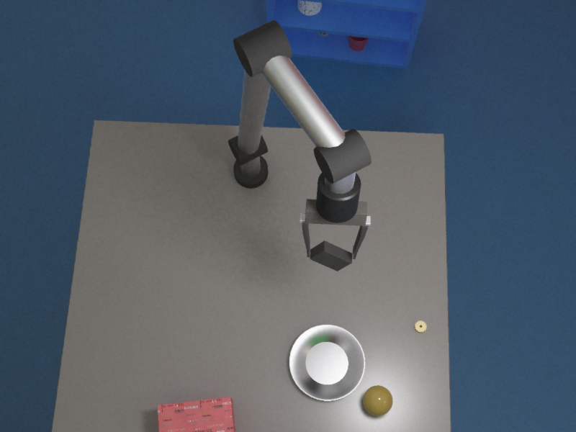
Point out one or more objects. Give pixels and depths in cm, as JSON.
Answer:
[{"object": "plate", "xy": [327, 362], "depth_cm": 183.7}, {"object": "ball", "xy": [377, 400], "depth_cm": 174.8}]

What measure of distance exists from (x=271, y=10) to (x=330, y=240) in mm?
1080

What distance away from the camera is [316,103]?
4.117 feet

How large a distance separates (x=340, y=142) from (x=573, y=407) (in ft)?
5.488

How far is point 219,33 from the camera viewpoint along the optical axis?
2.978 m

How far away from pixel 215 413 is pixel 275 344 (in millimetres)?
218

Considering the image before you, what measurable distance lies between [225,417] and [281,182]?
59.4 cm

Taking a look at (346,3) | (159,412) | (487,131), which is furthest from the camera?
(487,131)

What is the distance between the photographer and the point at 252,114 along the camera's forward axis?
151.9 centimetres

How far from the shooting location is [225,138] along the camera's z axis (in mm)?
2029

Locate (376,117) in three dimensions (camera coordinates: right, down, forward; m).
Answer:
(0.320, -0.354, 2.862)

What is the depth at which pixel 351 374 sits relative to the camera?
1823 mm

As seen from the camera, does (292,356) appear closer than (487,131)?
Yes

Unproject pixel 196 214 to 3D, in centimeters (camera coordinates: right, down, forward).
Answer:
(-22.5, -0.3, 196.1)

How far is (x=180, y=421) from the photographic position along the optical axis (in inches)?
68.30

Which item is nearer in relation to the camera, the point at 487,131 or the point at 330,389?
the point at 330,389

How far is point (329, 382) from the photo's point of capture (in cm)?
182.2

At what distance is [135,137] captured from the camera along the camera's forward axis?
79.96 inches
